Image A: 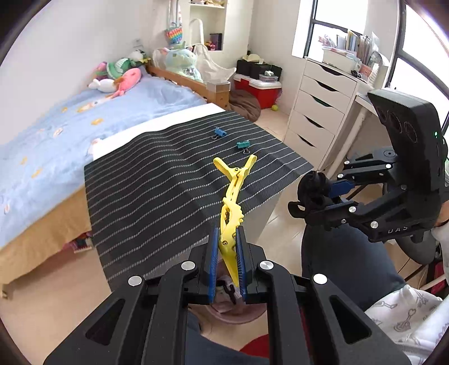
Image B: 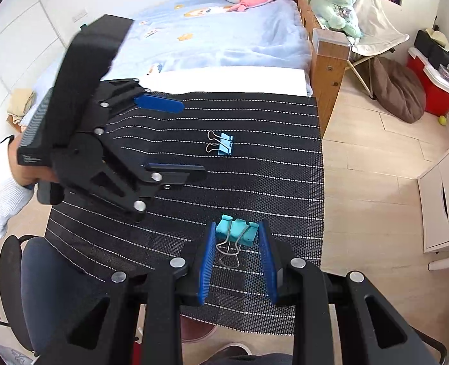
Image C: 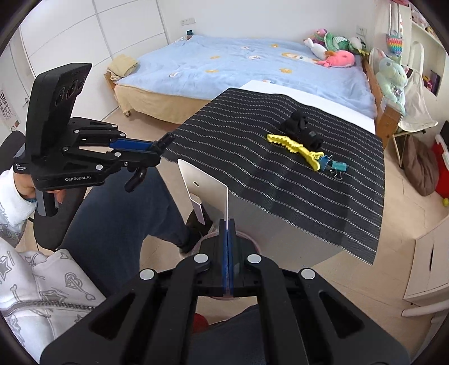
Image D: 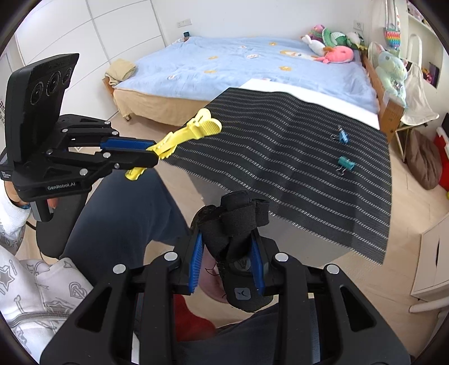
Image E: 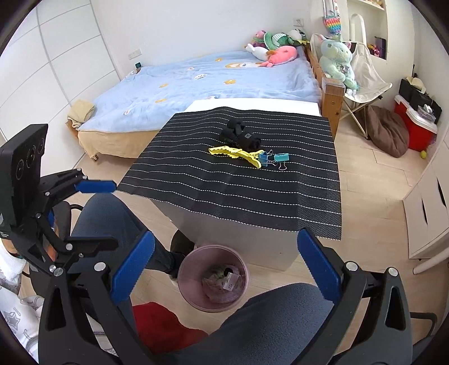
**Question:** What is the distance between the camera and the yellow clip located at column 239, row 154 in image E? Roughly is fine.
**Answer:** approximately 12 inches

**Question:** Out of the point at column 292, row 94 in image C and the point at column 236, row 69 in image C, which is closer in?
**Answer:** the point at column 292, row 94 in image C

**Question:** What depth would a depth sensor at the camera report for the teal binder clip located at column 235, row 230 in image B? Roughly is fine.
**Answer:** approximately 5 inches

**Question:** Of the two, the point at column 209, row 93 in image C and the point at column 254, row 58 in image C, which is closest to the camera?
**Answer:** the point at column 209, row 93 in image C

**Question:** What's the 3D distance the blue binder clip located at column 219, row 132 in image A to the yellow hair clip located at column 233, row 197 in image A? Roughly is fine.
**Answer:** approximately 11 inches

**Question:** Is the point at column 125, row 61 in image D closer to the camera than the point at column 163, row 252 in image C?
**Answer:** no

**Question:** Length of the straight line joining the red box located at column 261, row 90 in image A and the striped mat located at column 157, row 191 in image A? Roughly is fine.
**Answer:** approximately 60 inches

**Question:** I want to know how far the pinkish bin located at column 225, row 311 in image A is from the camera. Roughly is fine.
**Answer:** approximately 20 inches

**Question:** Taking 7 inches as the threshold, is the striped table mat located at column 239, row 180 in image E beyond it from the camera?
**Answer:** yes

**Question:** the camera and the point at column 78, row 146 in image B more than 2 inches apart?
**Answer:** yes

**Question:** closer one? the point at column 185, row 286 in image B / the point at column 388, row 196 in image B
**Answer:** the point at column 185, row 286 in image B

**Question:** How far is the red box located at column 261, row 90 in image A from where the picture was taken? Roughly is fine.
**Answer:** approximately 55 inches

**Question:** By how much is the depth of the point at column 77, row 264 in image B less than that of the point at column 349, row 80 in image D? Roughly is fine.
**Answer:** 13 inches

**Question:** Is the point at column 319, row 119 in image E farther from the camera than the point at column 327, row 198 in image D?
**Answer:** yes

